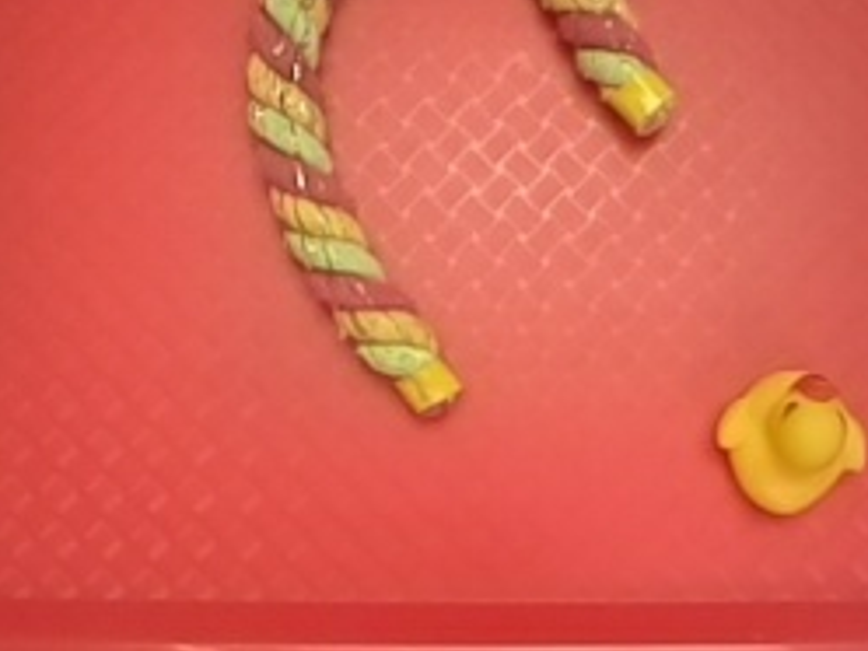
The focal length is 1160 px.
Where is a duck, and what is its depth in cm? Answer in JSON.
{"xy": [789, 446], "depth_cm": 27.1}
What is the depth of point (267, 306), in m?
0.285
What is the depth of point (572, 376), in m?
0.285
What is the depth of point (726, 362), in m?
0.287
